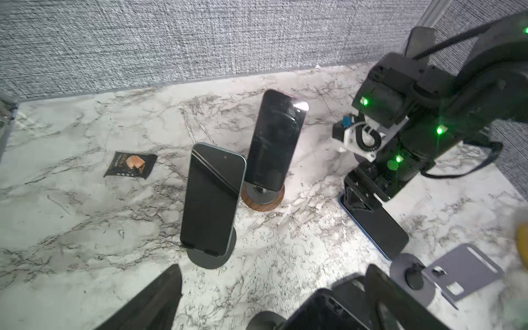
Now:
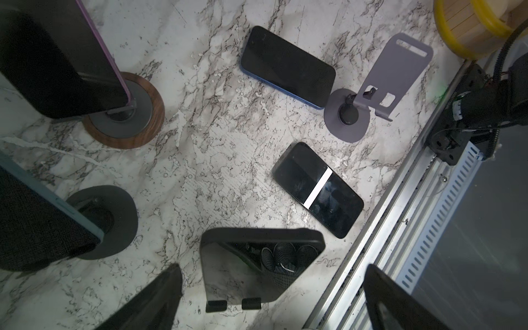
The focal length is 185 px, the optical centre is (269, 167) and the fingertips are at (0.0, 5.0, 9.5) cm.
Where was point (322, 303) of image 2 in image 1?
out of view
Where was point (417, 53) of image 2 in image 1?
[488, 267]
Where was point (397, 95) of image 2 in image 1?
[465, 289]
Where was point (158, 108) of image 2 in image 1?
[280, 197]
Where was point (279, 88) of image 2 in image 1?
[360, 226]
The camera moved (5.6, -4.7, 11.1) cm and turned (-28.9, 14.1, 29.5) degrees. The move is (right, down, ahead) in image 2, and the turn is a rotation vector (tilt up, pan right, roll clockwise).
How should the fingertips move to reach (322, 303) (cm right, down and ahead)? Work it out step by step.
Same point in image 1: out of view, so can't triangulate
Depth ≈ 28.2 cm
Right of the camera ≈ 8.0 cm
Down from the camera ≈ 19.4 cm
Offset = (right, down, depth) − fingertips = (8.0, 19.4, 28.2) − (0.0, 5.0, 9.5) = (8.0, 14.4, 18.7) cm
Would closing now pinch that exact spot? no
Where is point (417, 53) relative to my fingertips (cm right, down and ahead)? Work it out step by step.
Same point in image 1: (488, 267)
Lens distortion: small, but non-square pixels can throw off triangulation
Depth ≈ 20.7 cm
Right of the camera ≈ 16.5 cm
Down from the camera ≈ -12.1 cm
Offset = (right, down, depth) − fingertips = (16.5, -12.1, 20.7) − (0.0, 5.0, 9.5) = (16.5, -17.1, 11.2) cm
Would closing now pinch that exact spot? no
